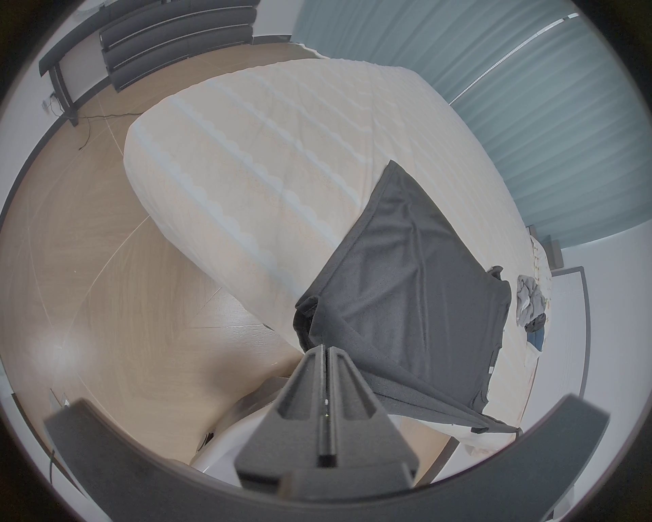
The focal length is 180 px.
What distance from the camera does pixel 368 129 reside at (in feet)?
0.98

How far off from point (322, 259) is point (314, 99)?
0.32 metres

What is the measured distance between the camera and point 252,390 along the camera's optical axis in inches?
18.98

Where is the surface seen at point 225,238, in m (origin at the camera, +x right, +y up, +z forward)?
(-0.108, 0.024, 0.175)

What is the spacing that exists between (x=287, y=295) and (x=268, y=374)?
0.50 m

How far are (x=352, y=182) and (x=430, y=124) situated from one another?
50.9cm

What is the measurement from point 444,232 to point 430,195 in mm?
86

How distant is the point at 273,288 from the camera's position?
18.7cm

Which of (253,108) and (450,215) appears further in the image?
(450,215)

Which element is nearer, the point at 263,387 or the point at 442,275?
the point at 442,275

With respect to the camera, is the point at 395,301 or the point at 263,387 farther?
the point at 263,387

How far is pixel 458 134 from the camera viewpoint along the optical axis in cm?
56.7

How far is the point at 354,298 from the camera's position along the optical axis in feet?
0.68

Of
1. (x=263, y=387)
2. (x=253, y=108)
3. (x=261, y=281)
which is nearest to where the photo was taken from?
(x=261, y=281)

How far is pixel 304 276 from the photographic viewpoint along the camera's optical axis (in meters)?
0.20

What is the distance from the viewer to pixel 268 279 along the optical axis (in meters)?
0.19

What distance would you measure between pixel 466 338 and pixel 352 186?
1.251ft

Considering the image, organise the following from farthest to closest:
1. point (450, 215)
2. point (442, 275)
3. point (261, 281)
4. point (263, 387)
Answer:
1. point (263, 387)
2. point (450, 215)
3. point (442, 275)
4. point (261, 281)

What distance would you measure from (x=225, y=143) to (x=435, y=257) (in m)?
0.37

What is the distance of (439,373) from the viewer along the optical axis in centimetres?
24.2

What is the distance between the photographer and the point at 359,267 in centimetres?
21.8

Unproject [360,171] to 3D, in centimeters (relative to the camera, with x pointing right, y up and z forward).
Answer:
(5.8, 14.4, 26.5)

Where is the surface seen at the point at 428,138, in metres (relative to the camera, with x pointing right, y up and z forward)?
(0.299, 0.353, 0.401)
